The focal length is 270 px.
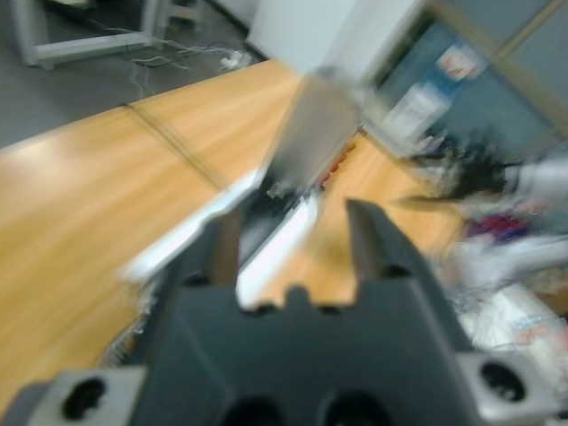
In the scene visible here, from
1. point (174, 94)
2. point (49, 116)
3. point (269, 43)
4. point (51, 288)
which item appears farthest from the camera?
point (269, 43)

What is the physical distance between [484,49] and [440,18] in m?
0.414

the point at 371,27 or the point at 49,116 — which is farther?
the point at 371,27

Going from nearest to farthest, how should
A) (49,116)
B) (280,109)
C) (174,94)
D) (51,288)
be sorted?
(51,288)
(174,94)
(280,109)
(49,116)

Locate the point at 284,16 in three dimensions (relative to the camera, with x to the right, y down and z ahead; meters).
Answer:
(0.009, -1.648, 2.336)

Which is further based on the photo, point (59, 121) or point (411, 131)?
point (411, 131)

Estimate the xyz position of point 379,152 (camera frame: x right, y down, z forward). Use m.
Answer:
(0.328, -0.209, 0.927)

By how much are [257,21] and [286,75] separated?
1.996 metres

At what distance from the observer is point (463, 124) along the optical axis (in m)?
2.355

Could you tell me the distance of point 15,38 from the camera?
4.644 ft

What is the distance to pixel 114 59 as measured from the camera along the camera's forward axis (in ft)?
5.463

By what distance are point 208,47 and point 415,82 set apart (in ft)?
5.781

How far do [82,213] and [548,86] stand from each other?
2.899m

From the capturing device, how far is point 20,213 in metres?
0.362

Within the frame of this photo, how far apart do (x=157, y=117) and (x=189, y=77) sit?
1.575 meters

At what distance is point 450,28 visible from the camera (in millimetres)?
2053

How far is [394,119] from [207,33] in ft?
5.978

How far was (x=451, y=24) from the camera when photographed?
80.17 inches

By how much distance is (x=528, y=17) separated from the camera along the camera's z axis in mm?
1798

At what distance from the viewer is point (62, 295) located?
0.334m

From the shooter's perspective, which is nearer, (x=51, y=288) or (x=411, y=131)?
(x=51, y=288)

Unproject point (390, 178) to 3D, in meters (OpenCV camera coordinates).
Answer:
(0.347, -0.110, 0.868)

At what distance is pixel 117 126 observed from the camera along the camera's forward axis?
50.9 cm
